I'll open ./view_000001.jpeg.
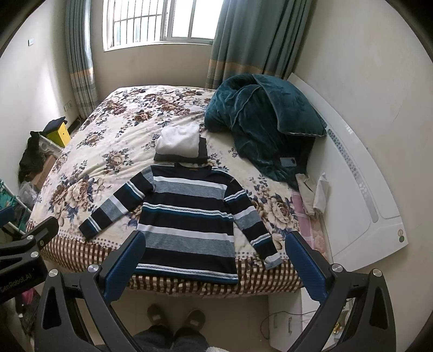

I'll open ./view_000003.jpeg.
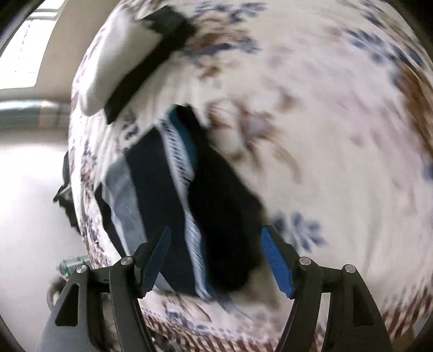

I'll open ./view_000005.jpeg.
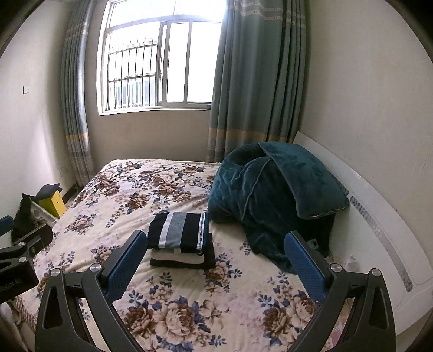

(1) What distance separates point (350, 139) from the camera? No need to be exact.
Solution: around 0.84 m
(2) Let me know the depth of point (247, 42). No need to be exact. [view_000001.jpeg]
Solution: around 1.26 m
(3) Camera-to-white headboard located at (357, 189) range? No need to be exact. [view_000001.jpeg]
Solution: around 0.66 m
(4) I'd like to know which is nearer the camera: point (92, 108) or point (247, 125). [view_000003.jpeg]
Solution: point (247, 125)
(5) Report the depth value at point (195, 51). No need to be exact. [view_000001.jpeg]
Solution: around 1.44 m
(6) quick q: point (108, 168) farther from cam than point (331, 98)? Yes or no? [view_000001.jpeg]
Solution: no
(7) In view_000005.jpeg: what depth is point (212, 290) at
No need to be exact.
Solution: around 0.63 m
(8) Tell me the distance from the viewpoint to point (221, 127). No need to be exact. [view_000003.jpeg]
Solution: around 0.24 m
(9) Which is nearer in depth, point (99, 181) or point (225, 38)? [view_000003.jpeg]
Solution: point (225, 38)
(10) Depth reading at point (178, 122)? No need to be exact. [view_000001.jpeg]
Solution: around 1.16 m
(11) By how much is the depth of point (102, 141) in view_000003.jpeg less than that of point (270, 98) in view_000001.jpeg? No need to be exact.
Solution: 0.64 m
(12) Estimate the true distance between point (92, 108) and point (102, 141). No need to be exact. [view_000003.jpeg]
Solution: around 0.12 m
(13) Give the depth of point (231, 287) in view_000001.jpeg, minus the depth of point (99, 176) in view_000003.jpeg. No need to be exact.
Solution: 0.15 m
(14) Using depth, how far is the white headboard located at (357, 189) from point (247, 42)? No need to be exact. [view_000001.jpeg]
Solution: around 1.66 m
